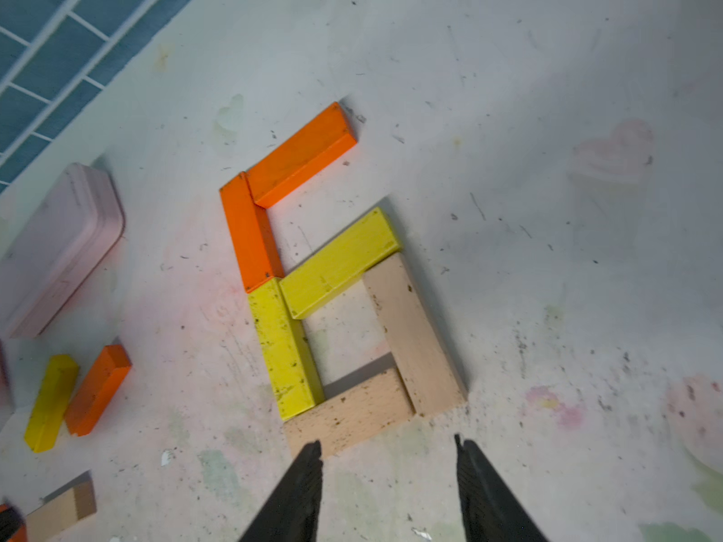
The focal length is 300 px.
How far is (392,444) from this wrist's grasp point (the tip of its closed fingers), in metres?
0.108

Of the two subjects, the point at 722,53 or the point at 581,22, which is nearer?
the point at 722,53

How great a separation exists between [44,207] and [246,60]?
0.274 metres

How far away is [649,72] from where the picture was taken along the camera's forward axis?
0.506ft

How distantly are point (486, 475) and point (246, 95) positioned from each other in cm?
32.0

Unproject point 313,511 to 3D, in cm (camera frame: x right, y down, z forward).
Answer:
(-1.3, 6.2, 8.3)

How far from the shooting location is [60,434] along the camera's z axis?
349 mm

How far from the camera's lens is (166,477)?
270 millimetres

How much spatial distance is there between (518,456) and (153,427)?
30.3cm

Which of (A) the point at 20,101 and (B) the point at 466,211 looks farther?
(A) the point at 20,101

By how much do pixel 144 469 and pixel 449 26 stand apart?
16.45 inches

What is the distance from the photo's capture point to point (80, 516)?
0.296 meters

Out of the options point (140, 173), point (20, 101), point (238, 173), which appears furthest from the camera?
point (20, 101)

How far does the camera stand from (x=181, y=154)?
0.318 meters

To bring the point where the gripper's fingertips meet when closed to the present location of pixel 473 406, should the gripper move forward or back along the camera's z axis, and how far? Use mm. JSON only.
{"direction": "forward", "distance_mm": 77}

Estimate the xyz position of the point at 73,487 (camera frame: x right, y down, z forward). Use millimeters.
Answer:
(-294, 207, 327)

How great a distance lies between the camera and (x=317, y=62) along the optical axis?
256mm

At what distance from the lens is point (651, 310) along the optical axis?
0.460 ft

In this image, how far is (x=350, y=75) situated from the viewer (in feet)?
0.785

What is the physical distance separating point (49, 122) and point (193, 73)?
0.897 ft

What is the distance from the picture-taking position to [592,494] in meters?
0.140

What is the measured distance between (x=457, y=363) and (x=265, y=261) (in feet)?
0.498

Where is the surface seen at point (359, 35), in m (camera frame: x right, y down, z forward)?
(0.000, -0.168, 0.240)

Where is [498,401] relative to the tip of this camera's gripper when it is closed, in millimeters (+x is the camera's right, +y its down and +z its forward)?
(71, 15, 72)

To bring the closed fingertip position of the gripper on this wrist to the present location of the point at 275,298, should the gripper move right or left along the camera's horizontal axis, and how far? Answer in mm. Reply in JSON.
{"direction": "left", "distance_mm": 68}

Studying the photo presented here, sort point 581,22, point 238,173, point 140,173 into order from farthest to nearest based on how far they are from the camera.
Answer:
point 140,173
point 238,173
point 581,22
